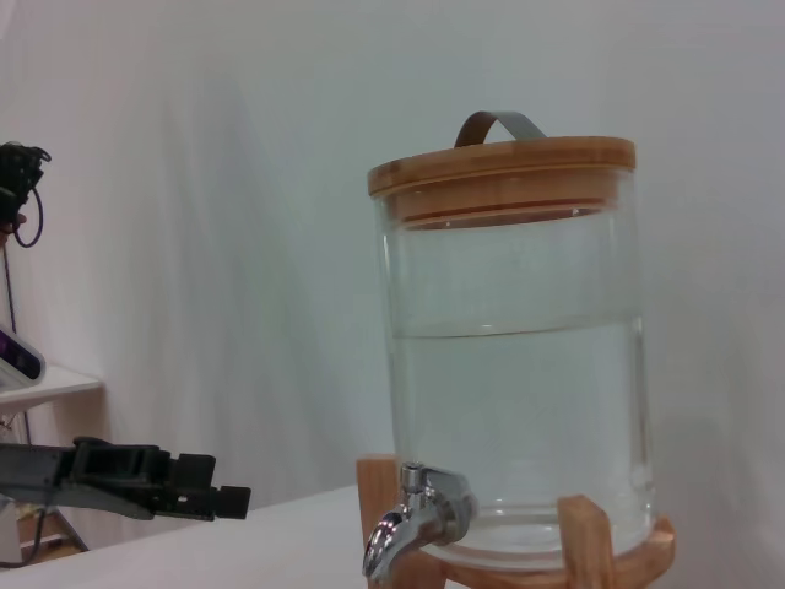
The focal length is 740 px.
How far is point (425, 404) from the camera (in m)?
0.410
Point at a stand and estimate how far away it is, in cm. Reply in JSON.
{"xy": [593, 567], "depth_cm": 35.2}
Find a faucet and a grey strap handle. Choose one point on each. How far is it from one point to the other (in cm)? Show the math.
Faucet: pixel (437, 508), depth ≈ 39.4 cm
Grey strap handle: pixel (472, 134), depth ≈ 44.0 cm
Gap in the image plane ≈ 21.0 cm
Depth gap = 44.0 - 39.4 = 4.6 cm
Straight-line distance = √(gap in the image plane² + depth gap²) = √(21.0² + 4.6²) = 21.5 cm
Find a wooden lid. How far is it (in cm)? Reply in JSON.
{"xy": [475, 158], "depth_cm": 36.9}
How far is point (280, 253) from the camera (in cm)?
106.1
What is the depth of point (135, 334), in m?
1.733
